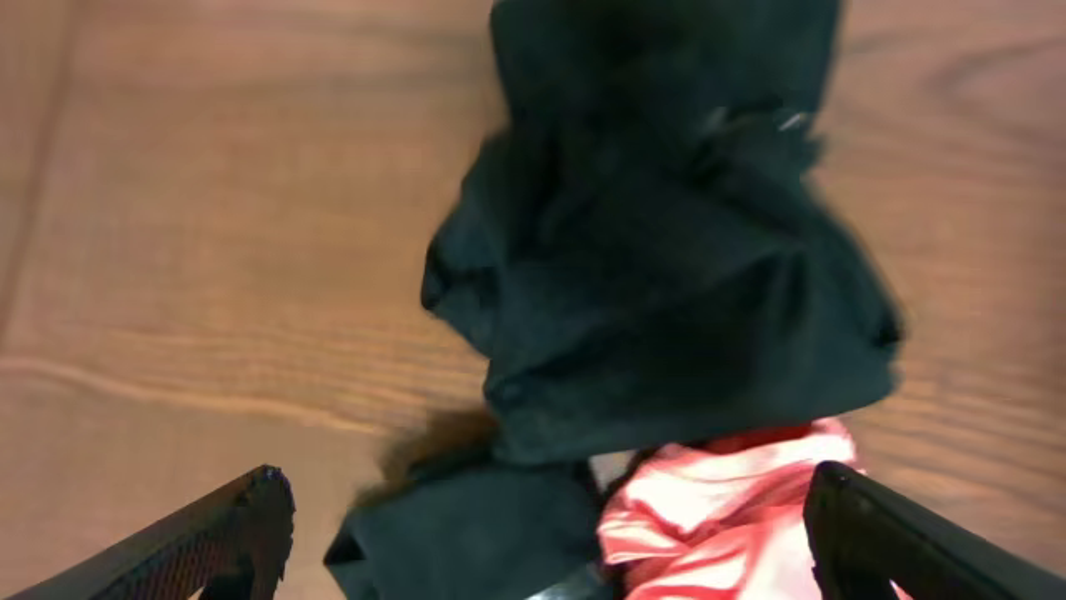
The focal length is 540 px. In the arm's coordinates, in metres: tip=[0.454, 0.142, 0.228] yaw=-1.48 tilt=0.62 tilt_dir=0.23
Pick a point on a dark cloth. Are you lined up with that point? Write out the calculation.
Dark cloth: at (657, 284)
Spot straight below the gripper: (569, 423)
Error right in the image ~ 0.045 m
Error up in the image ~ 0.071 m
Image right, in the arm's axes = (cos(yaw), sin(yaw)) = (cos(-1.48), sin(-1.48)) = (0.091, -0.996)
Image up, in the arm's axes = (-sin(yaw), cos(yaw)) = (0.996, 0.091)
Move = error right * image right + error up * image up = 0.045 * (0.091, -0.996) + 0.071 * (0.996, 0.091) = (0.075, -0.038) m
Goal = tip + move = (0.454, 0.142) + (0.075, -0.038) = (0.529, 0.104) m
Distance to move = sqrt(0.075**2 + (-0.038)**2) = 0.084 m
Lined up (within 0.02 m)? 0.084 >= 0.02, so no
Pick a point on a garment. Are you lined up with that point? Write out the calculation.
Garment: at (702, 524)
Spot straight below the gripper: (569, 423)
Error right in the image ~ 0.069 m
Error up in the image ~ -0.050 m
Image right, in the arm's axes = (cos(yaw), sin(yaw)) = (cos(-1.48), sin(-1.48)) = (0.091, -0.996)
Image up, in the arm's axes = (-sin(yaw), cos(yaw)) = (0.996, 0.091)
Move = error right * image right + error up * image up = 0.069 * (0.091, -0.996) + (-0.050) * (0.996, 0.091) = (-0.044, -0.073) m
Goal = tip + move = (0.454, 0.142) + (-0.044, -0.073) = (0.410, 0.069) m
Distance to move = sqrt((-0.044)**2 + (-0.073)**2) = 0.085 m
Lined up (within 0.02 m)? 0.085 >= 0.02, so no
